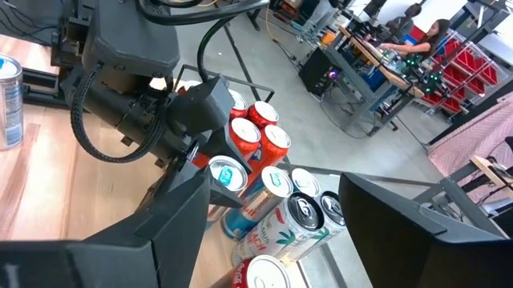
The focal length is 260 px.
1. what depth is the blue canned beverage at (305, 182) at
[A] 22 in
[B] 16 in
B
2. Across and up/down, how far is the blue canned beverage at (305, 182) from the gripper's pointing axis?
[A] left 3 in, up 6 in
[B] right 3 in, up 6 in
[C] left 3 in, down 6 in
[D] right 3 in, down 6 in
D
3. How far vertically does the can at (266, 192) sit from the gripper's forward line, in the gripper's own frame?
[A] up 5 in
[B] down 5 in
B
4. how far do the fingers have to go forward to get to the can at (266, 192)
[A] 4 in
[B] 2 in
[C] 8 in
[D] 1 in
C
